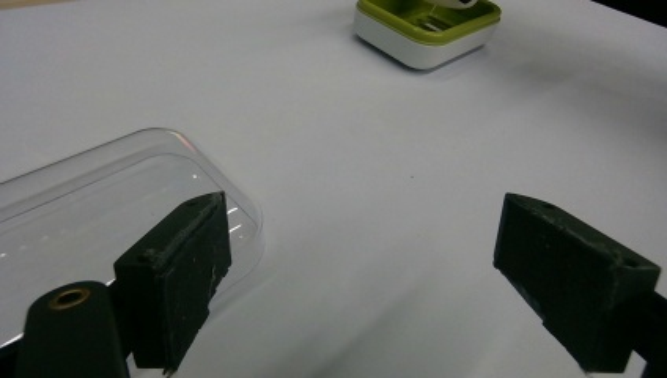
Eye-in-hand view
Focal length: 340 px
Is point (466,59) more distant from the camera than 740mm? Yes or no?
no
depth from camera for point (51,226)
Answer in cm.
16.5cm
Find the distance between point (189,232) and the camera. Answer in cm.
7.4cm
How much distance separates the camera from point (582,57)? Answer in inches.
14.4in
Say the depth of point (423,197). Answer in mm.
207mm
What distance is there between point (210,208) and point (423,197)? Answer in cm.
14.9cm
